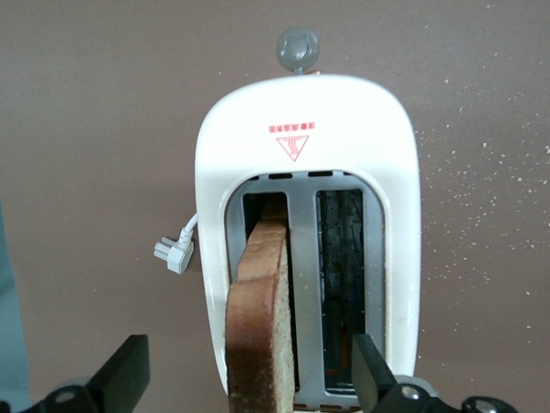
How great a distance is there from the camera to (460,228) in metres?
0.338

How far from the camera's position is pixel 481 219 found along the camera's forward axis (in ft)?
1.093

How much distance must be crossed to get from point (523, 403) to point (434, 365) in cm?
9.6

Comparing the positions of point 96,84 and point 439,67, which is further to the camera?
point 96,84

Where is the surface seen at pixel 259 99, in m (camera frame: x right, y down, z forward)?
(-0.008, -0.056, 0.185)

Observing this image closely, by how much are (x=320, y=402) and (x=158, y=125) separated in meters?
0.290

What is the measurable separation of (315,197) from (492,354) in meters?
0.303

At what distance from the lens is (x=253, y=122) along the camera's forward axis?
18.5 cm

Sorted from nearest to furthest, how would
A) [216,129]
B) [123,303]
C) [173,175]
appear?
[216,129]
[173,175]
[123,303]

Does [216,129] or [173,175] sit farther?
[173,175]

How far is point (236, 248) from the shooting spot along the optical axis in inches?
8.10

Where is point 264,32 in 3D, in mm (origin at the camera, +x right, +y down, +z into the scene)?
(-10, -162, 328)

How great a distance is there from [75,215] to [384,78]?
0.358m

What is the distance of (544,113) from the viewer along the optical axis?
307mm

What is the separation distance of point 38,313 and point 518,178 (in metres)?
0.551

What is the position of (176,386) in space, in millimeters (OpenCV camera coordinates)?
(-121, 219, 426)

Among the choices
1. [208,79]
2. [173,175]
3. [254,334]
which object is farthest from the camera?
[173,175]

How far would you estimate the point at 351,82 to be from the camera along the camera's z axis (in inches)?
7.20

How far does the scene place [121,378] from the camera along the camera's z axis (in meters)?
0.124

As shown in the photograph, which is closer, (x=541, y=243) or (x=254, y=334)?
(x=254, y=334)

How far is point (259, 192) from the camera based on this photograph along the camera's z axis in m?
0.198

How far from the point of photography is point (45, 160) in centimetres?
38.7

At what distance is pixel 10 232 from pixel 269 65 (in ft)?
1.175
